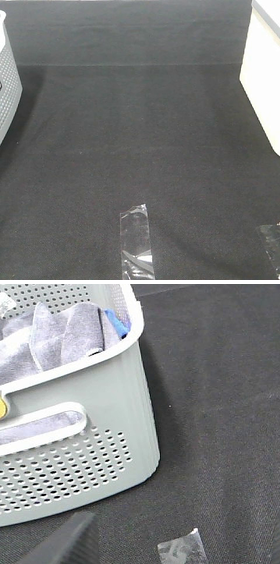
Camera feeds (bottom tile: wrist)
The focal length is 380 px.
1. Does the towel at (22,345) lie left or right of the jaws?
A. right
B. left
B. left
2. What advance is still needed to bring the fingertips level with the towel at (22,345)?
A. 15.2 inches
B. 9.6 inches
A. 15.2 inches
